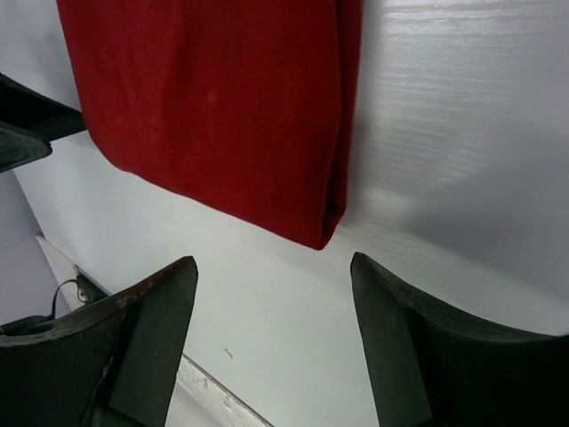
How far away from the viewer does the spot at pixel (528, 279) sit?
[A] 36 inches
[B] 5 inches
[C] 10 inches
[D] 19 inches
[B]
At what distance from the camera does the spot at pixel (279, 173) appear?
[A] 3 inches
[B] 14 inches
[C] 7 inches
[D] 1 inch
[C]
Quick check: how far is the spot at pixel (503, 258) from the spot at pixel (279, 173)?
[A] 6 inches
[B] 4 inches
[B]
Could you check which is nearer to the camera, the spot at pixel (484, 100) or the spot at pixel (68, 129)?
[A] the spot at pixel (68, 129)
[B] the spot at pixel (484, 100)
[B]
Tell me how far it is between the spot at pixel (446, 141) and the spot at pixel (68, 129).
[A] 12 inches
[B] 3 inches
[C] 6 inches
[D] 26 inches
[A]
